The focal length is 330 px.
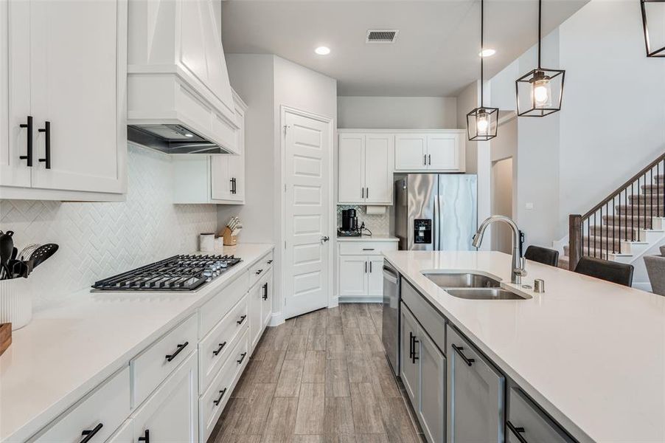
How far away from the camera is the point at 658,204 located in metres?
5.49

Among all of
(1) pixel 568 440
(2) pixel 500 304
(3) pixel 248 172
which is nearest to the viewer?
(1) pixel 568 440

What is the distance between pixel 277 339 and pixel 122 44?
2.77 metres

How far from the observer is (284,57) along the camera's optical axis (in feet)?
12.6

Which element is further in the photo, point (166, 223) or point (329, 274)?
point (329, 274)

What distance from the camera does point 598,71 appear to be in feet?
20.9

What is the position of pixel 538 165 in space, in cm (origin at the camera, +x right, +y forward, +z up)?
(397, 642, 109)

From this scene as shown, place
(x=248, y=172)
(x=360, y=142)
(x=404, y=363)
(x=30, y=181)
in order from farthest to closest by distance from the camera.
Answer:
1. (x=360, y=142)
2. (x=248, y=172)
3. (x=404, y=363)
4. (x=30, y=181)

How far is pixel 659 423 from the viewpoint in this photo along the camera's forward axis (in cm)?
61

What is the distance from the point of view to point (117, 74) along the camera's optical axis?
143 centimetres

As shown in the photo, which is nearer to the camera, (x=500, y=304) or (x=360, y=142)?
(x=500, y=304)

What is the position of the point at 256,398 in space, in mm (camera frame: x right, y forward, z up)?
(-532, 2324, -1232)

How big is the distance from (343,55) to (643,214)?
5691mm

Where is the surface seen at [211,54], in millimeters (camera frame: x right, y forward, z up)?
(-782, 2162, 1083)

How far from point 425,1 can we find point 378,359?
3102 millimetres

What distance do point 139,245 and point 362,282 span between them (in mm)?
3099

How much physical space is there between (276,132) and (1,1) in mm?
2953

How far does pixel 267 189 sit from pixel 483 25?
2720 mm

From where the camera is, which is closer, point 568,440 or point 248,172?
point 568,440

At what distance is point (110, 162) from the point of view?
4.49 feet

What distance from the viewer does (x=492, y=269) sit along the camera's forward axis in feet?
7.38

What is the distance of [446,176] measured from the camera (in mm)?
4496

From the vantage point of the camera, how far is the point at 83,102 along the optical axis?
1200 mm
